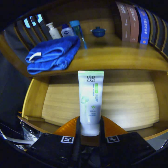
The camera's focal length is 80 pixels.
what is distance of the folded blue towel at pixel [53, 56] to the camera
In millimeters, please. 183 mm
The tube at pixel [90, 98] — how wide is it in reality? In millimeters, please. 34 mm
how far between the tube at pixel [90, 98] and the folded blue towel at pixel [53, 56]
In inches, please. 7.0 in
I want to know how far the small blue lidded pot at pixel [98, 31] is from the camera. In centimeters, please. 24.2 cm
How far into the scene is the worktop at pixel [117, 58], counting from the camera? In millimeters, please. 189 mm
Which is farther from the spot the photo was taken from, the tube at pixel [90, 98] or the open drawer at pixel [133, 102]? The open drawer
